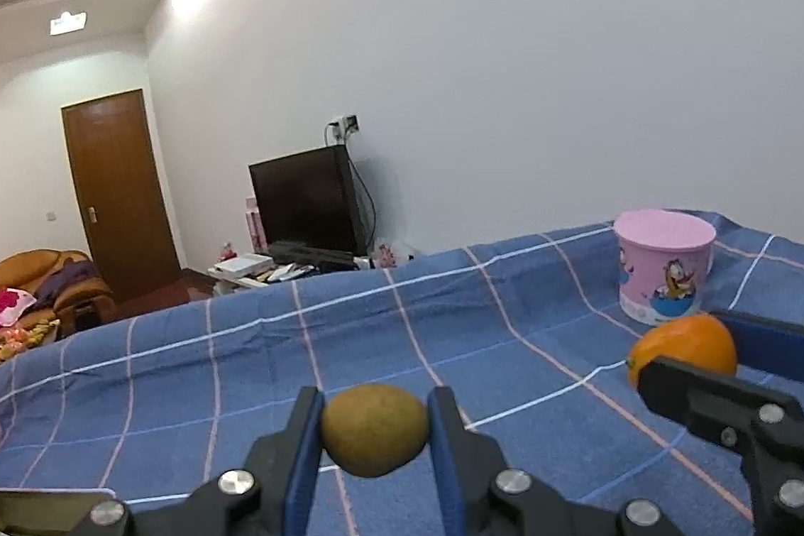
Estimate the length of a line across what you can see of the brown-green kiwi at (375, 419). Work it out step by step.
True span: about 2.4 cm
Endpoints: (375, 383), (375, 478)
Span in the image = 478 - 383 = 95 px
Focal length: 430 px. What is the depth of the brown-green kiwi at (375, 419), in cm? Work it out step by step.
Depth = focal length * true span / span in the image = 430 * 2.4 / 95 = 10.9 cm
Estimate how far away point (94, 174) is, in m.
3.472
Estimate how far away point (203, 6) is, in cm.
233.2
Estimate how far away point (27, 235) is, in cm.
305.1
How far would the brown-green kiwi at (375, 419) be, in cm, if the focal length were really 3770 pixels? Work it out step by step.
Depth = focal length * true span / span in the image = 3770 * 2.4 / 95 = 95.2 cm
